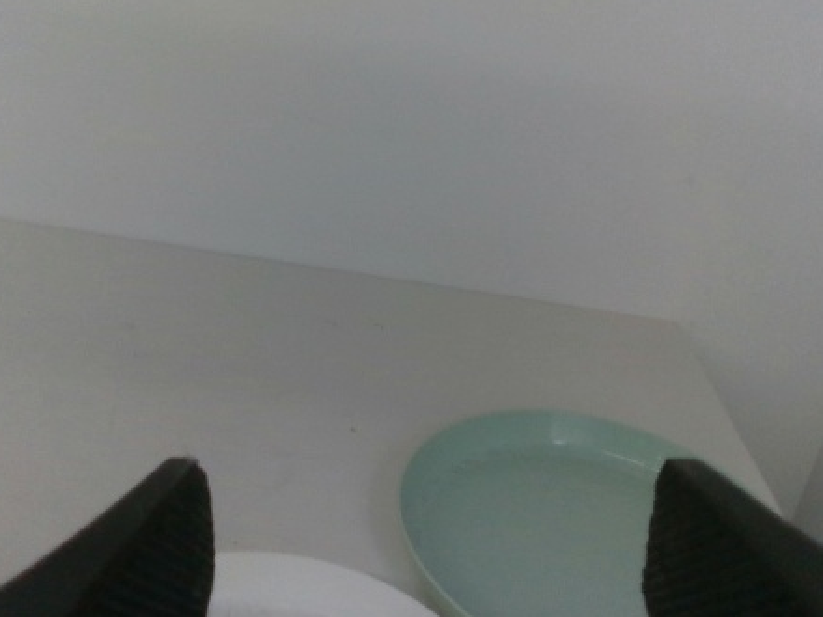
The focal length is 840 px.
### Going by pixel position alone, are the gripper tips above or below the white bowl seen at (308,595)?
Above

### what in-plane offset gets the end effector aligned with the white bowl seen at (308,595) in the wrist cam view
Left 1.5 in; down 5.9 in

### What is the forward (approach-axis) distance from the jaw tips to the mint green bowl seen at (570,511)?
Roughly 10.1 in

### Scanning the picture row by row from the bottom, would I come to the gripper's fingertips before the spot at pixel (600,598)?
No

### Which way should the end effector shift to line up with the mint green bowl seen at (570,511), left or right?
Right

